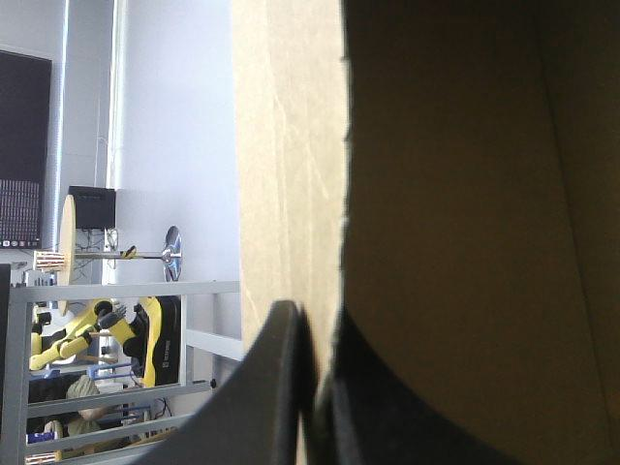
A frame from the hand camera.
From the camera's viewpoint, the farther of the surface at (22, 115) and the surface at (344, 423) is the surface at (22, 115).
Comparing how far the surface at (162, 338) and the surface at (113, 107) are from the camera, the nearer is the surface at (162, 338).
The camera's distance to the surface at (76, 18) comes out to 12.6 ft.
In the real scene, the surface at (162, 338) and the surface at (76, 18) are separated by 9.5 ft, point to point.
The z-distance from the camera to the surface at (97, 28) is 12.9 ft.
